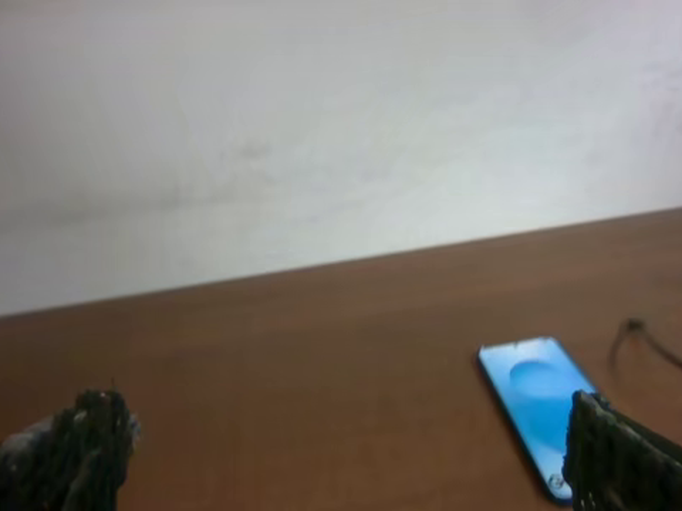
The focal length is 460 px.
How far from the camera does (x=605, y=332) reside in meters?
0.428

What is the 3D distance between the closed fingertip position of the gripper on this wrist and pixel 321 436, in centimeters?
29.4

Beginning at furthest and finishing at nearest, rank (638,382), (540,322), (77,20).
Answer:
(77,20) > (540,322) > (638,382)

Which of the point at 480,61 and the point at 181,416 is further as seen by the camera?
the point at 480,61

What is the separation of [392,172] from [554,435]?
0.382 meters

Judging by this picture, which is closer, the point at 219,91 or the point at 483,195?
the point at 219,91

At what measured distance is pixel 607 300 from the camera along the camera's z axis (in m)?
0.475

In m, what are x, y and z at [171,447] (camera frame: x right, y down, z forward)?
(-0.138, 0.157, 0.379)

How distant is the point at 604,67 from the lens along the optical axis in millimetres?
567

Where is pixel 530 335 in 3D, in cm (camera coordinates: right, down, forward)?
(18.4, 7.8, 44.0)

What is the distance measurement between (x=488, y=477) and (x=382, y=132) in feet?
1.369

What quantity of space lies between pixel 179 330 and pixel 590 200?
22.67 inches

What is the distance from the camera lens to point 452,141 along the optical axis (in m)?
0.596

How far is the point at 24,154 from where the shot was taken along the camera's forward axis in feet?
1.868

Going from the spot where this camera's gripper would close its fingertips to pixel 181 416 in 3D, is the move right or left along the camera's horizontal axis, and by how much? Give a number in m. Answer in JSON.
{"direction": "left", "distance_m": 0.143}

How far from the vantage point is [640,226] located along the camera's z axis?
2.025 ft

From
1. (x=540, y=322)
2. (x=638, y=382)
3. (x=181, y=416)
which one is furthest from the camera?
(x=540, y=322)

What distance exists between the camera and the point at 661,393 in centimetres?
35.1

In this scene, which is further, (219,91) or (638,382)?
(219,91)

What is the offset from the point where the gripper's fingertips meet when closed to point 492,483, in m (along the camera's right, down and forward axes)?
(0.100, 0.120, 0.211)

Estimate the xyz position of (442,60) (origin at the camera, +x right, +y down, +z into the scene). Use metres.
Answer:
(0.123, -0.237, 0.555)

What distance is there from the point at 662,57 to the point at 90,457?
0.722 meters

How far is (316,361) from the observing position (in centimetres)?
45.5

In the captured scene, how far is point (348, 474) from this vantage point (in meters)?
0.330

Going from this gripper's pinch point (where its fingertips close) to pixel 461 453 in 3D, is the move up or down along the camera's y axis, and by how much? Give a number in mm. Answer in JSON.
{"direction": "down", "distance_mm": 110}

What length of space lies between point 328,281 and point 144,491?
0.321 meters

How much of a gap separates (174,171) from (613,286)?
1.765 feet
